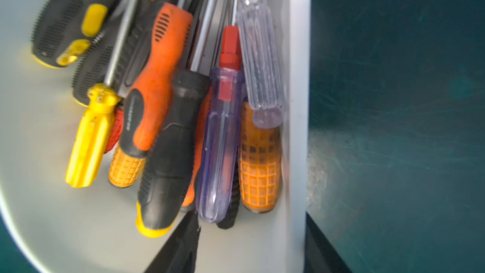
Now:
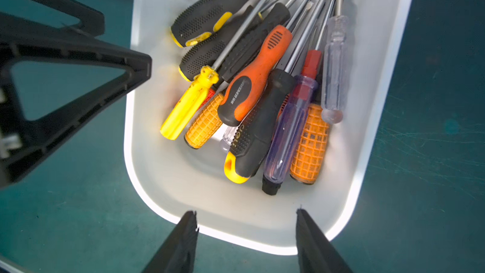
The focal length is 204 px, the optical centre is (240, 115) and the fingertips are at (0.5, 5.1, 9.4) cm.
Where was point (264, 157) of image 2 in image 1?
[184, 194]
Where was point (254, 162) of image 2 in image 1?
[168, 206]
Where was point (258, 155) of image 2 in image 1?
[172, 196]
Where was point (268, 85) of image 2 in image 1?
[170, 93]
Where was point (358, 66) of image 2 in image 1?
[291, 34]
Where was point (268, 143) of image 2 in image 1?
[184, 175]
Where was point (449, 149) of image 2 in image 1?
[464, 119]
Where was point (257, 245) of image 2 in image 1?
out of view
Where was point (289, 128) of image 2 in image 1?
[215, 145]
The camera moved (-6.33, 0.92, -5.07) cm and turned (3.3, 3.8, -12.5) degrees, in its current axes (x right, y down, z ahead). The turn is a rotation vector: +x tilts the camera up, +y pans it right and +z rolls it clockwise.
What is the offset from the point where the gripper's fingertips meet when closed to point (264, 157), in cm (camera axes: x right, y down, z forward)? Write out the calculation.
Match in image 1: (184, 194)
Lens distortion: small
Corrected for the turn = (184, 194) rotated by (-3.3, -3.8, 12.5) degrees = (150, 193)
Shift in x = 150 - 264 = -114 px
Pixels from centre = 150 - 240 = -90 px
Depth = (focal length * move right - pixels from centre * move ahead) / shift = (204 * (-6.33) - (-90) * (-5.07)) / (-114) = (-1291.32 - 456.3) / (-114) = -1747.62 / (-114) = 15.3 cm
Right of the camera: about 1.8 cm
Down from the camera: about 2.9 cm
Offset = (right, down, depth) - fingertips = (1.8, 2.9, 15.3) - (0.5, 5.1, 9.4) = (1.3, -2.2, 5.9) cm
Between the fingers? no
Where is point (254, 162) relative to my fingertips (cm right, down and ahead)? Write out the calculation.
Match in image 1: (168, 206)
Lens distortion: small
Corrected for the turn = (168, 206) rotated by (-3.3, -3.8, 12.5) degrees = (130, 203)
Shift in x = 130 - 254 = -124 px
Pixels from centre = 130 - 240 = -110 px
Depth = (focal length * move right - pixels from centre * move ahead) / shift = (204 * (-6.33) - (-110) * (-5.07)) / (-124) = (-1291.32 - 557.7) / (-124) = -1849.02 / (-124) = 14.9 cm
Right of the camera: about 1.0 cm
Down from the camera: about 3.2 cm
Offset = (right, down, depth) - fingertips = (1.0, 3.2, 14.9) - (0.5, 5.1, 9.4) = (0.5, -1.9, 5.5) cm
Between the fingers? no
